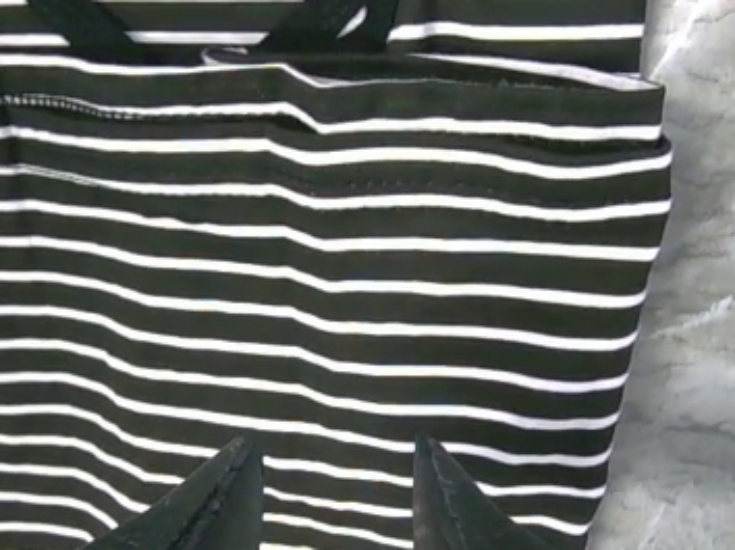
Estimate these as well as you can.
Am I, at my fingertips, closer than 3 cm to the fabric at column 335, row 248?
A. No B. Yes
A.
